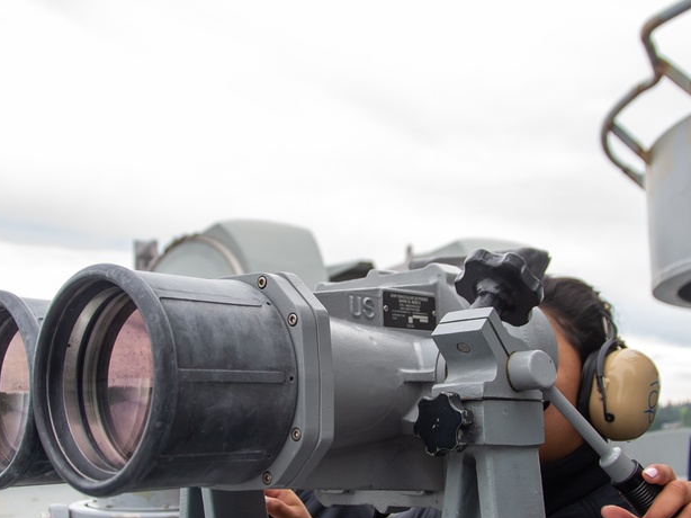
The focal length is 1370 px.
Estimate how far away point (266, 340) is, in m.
1.103
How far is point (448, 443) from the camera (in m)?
1.175
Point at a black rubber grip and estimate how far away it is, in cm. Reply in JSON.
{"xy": [643, 505], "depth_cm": 124.4}
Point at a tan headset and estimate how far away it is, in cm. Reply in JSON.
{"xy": [618, 389], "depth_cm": 142.3}
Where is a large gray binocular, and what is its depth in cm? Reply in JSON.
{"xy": [206, 381], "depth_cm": 105.1}
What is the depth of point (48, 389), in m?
1.131
